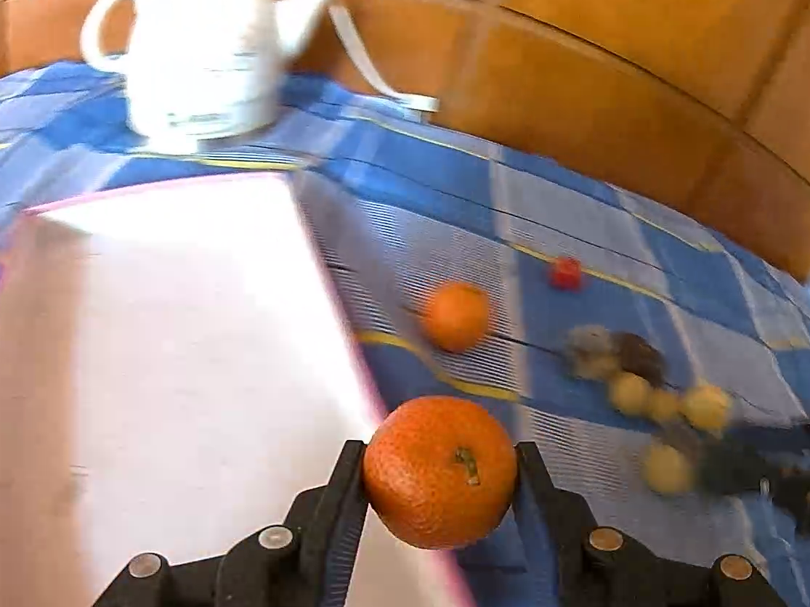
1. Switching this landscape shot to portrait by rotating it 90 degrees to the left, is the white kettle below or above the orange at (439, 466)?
below
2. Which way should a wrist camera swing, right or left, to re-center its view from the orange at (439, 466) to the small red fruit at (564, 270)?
right
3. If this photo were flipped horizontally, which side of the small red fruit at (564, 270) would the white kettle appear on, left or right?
right
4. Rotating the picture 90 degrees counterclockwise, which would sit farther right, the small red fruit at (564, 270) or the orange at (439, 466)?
the orange
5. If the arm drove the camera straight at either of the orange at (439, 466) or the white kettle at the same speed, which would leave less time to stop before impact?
the orange
